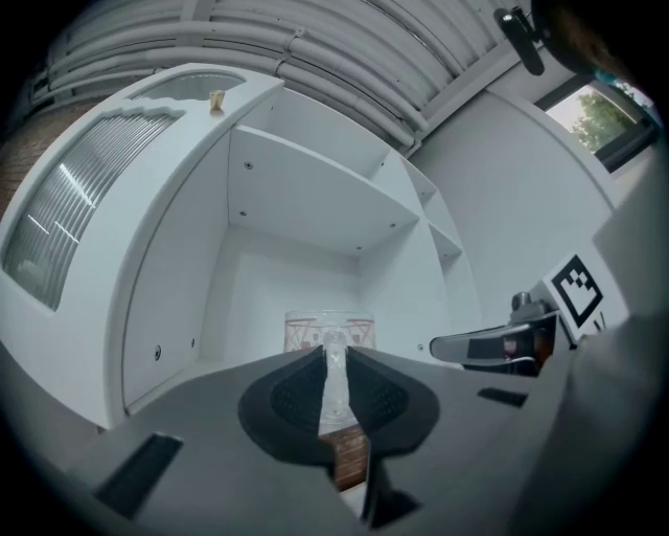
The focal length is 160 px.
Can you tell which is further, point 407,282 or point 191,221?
point 407,282

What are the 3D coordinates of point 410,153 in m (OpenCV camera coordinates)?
(0.596, -0.904, 1.013)

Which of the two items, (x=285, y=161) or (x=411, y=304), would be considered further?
(x=411, y=304)

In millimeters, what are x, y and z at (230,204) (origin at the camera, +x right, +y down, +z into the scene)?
(-217, -133, 282)

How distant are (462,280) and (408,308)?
1.007ft

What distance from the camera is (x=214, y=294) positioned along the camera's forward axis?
28.4 centimetres

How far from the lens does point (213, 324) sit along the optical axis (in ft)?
0.873

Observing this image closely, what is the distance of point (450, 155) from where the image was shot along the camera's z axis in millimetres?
852

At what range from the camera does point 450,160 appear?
854mm

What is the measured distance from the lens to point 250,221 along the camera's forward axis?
338 mm

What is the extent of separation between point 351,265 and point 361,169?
1.205 feet

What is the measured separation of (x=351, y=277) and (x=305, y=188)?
0.295m

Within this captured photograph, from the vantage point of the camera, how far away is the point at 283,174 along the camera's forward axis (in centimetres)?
23.1

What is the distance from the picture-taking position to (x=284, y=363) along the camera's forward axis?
0.075m

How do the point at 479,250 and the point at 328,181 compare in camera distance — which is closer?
the point at 328,181

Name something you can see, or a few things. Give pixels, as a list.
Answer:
- cup [328, 327]

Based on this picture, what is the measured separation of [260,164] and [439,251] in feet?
1.778

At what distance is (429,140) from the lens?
1.016m
